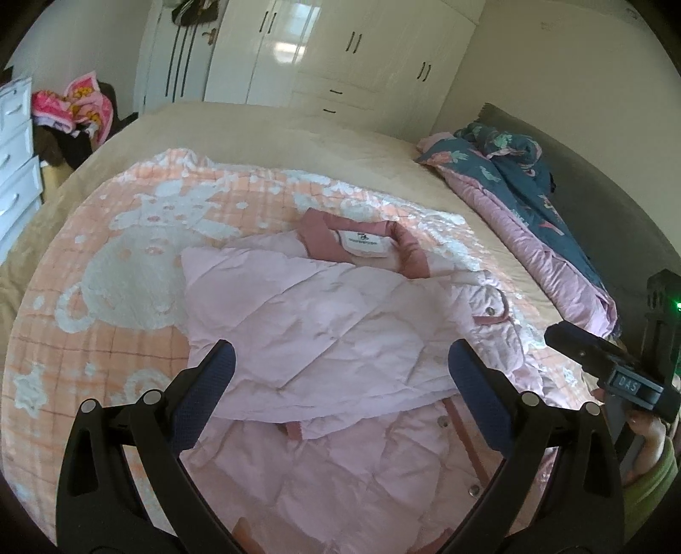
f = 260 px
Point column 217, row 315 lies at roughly 22.2 centimetres from the camera.
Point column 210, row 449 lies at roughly 16.0 centimetres from the camera.
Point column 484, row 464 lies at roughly 21.0 centimetres from the camera.
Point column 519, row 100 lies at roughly 148.4 centimetres from the camera.
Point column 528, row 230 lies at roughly 78.2 centimetres from the camera.
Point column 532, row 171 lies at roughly 111.7 centimetres from the camera.
